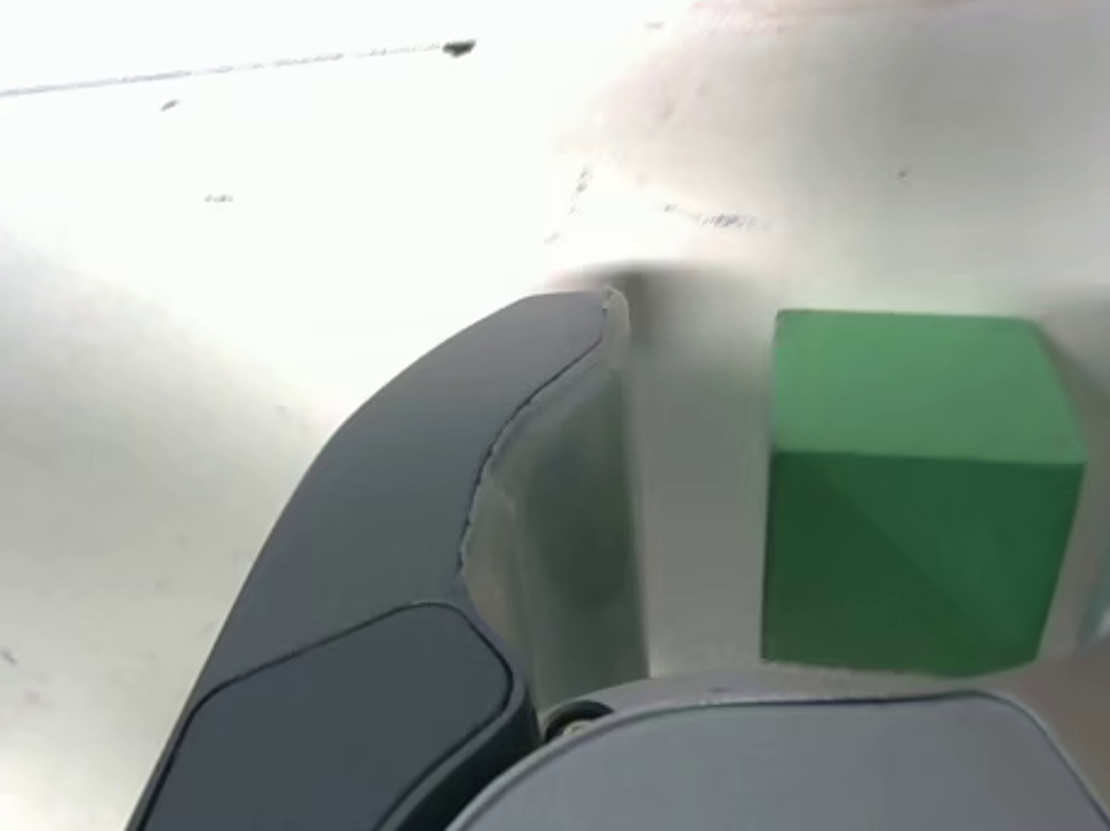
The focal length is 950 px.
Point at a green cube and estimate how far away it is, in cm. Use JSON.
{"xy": [924, 494], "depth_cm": 11.6}
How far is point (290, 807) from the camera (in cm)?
6.2
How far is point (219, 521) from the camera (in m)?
0.203
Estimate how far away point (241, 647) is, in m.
0.074
